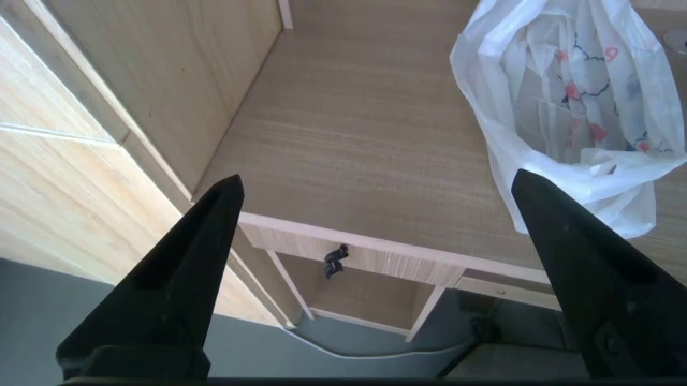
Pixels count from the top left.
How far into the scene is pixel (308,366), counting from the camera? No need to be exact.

92 centimeters

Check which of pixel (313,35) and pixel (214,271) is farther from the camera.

pixel (313,35)

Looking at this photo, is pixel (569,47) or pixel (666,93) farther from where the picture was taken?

pixel (569,47)

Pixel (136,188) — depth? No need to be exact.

36 centimeters

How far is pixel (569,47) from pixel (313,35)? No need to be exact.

35 centimeters

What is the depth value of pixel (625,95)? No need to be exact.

37 centimeters

